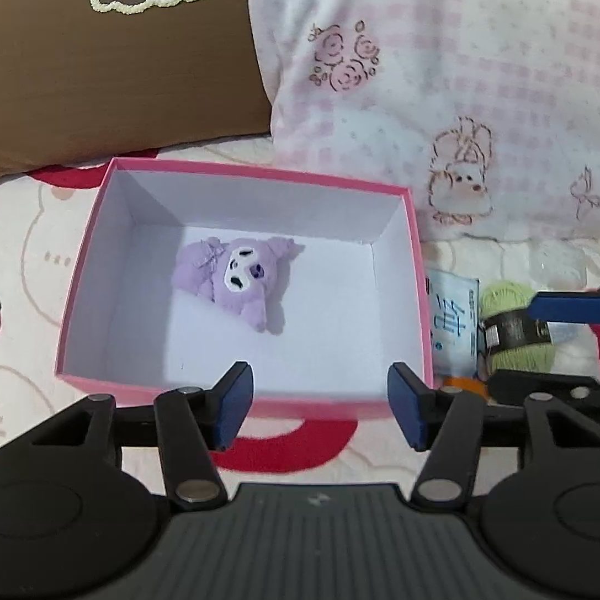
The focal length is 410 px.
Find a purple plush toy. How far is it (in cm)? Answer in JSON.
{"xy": [235, 274], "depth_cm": 38.8}
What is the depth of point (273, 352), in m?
0.400
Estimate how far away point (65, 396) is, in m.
0.335
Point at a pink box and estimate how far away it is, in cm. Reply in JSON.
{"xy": [349, 314], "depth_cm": 43.5}
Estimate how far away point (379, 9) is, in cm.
32.9
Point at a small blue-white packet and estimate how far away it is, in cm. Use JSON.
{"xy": [454, 296], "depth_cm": 44.9}
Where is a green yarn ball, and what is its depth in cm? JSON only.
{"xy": [503, 296], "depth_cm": 41.5}
